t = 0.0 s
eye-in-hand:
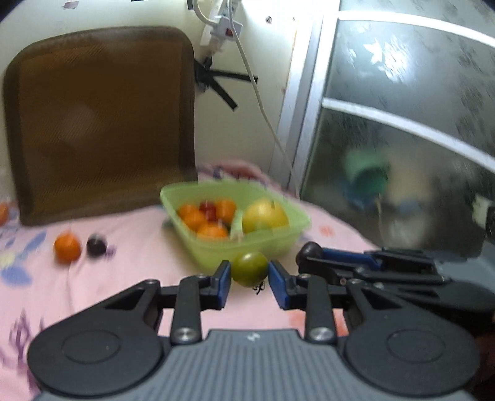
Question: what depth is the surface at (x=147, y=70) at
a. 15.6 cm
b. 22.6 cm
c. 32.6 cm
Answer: c.

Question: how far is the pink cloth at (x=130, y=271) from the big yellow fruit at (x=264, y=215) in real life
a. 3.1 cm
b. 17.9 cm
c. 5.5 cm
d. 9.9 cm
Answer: b.

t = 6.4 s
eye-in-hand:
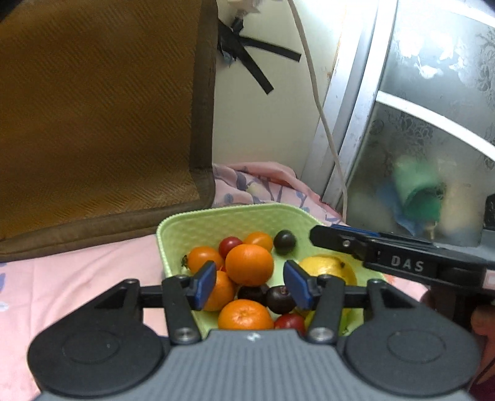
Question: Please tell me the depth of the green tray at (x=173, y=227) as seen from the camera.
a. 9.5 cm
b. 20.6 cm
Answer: b.

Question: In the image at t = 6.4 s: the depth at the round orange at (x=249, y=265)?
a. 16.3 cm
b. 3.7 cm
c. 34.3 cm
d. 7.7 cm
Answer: a.

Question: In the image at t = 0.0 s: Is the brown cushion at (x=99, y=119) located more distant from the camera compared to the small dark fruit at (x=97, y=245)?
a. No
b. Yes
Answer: b.

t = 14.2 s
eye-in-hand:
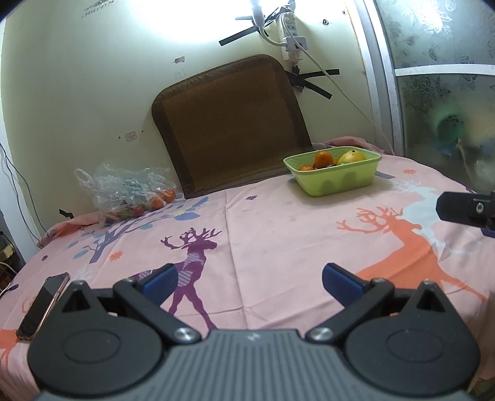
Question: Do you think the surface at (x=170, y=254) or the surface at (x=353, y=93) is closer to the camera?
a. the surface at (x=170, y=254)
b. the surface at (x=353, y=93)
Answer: a.

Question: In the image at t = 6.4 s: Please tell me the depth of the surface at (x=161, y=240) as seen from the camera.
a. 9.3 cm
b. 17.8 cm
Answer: b.

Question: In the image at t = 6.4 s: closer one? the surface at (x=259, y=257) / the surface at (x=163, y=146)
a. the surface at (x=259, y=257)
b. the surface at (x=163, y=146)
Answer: a.

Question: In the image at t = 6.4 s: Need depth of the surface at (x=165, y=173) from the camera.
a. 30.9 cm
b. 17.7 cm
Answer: a.

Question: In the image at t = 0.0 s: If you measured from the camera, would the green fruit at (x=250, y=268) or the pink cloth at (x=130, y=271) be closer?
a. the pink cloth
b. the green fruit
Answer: b.

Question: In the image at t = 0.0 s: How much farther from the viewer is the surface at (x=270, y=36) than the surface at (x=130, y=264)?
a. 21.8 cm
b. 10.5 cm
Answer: a.

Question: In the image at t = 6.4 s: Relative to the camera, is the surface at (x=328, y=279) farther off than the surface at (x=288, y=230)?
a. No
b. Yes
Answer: a.

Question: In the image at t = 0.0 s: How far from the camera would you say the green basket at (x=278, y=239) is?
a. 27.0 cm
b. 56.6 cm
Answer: a.

